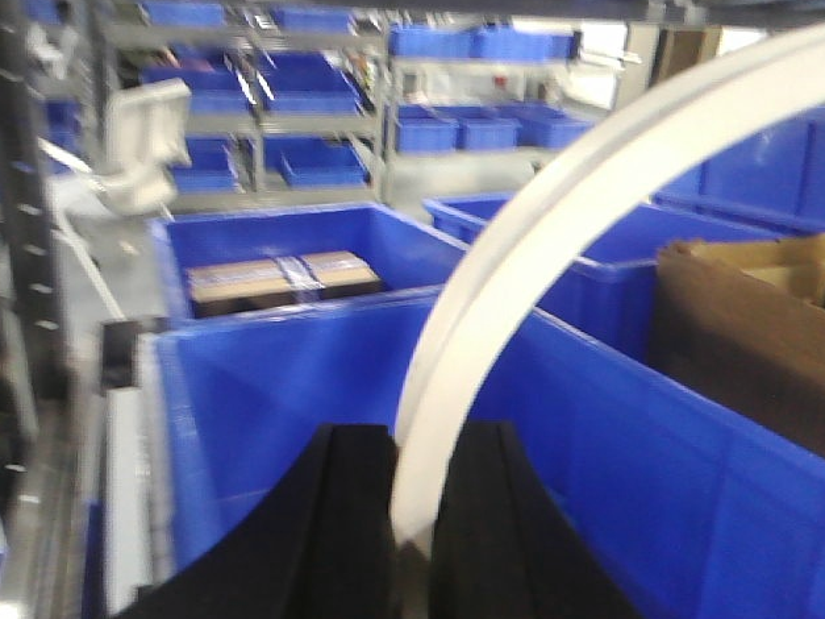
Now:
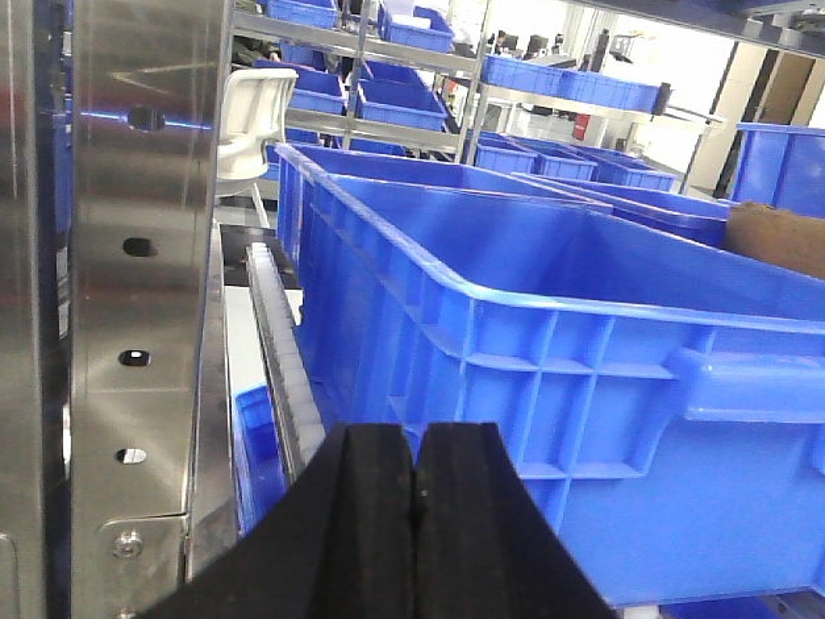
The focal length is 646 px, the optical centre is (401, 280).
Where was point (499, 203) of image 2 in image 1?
[410, 310]
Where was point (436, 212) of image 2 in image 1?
[339, 335]
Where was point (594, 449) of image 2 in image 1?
out of view
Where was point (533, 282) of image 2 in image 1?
hidden
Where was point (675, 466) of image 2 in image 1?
out of view
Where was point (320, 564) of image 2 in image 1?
on the gripper
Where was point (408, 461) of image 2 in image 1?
on the gripper
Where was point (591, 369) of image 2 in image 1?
out of view
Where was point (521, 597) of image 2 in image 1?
on the gripper
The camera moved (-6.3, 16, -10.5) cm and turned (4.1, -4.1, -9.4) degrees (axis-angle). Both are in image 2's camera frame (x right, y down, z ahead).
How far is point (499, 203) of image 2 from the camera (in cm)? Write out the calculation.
Same point in image 1: (410, 310)
Lens distortion: small
With the camera's turn undone = (410, 310) rotated by (-4.1, 4.1, 9.4) degrees = (447, 361)
Parallax in y = 361 − 203 = 158 px
Pixels from centre = 361 − 280 = 81 px
Depth = (focal length × move down − pixels from centre × move ahead) ÷ parallax = (646 × 16 − 81 × (-10.5)) ÷ 158 = (10336 − (-850.5)) ÷ 158 = 11186.5 ÷ 158 = 70.8 cm
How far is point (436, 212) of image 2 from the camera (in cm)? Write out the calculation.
Same point in image 1: (339, 335)
Lens distortion: small
With the camera's turn undone = (339, 335) rotated by (-4.1, 4.1, 9.4) degrees = (373, 374)
Parallax in y = 374 − 212 = 162 px
Pixels from centre = 374 − 280 = 94 px
Depth = (focal length × move down − pixels from centre × move ahead) ÷ parallax = (646 × 16 − 94 × (-10.5)) ÷ 162 = (10336 − (-987)) ÷ 162 = 11323 ÷ 162 = 69.9 cm
